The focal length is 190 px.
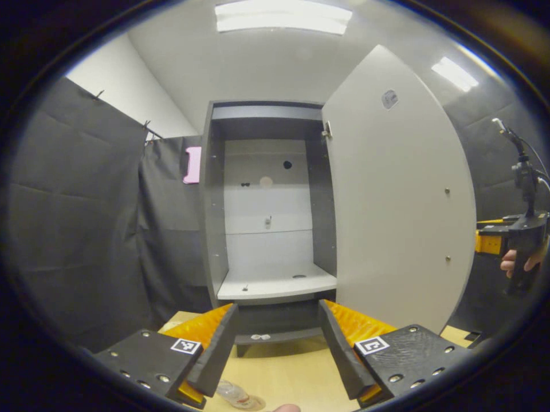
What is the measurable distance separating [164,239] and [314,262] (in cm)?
90.0

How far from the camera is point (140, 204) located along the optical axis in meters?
1.001

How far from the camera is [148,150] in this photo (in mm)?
1149

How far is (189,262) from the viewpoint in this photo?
985 mm

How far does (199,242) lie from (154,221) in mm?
353

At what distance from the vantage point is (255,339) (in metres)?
0.440

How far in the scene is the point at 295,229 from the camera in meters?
0.763

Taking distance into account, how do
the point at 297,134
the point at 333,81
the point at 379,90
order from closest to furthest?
the point at 379,90
the point at 297,134
the point at 333,81

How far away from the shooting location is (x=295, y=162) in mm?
786

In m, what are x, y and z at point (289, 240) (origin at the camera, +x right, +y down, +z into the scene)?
(0.062, 0.166, 0.756)

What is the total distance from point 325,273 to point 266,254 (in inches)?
10.37

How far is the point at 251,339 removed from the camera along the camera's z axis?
0.443 metres

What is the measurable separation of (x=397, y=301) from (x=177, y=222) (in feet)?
3.864

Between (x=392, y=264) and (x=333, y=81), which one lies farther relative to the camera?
(x=333, y=81)

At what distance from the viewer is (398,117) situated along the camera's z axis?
9.07 inches

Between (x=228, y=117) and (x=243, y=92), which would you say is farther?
(x=243, y=92)

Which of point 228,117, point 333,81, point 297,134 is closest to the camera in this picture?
point 228,117

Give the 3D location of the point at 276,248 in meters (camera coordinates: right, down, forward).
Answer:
(0.006, 0.200, 0.748)

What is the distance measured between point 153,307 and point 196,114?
9.583 feet

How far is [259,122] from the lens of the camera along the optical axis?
57.1 cm

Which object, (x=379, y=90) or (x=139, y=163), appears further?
(x=139, y=163)

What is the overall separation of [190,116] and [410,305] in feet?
10.783

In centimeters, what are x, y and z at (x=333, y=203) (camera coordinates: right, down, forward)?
(17.9, -1.0, 54.4)
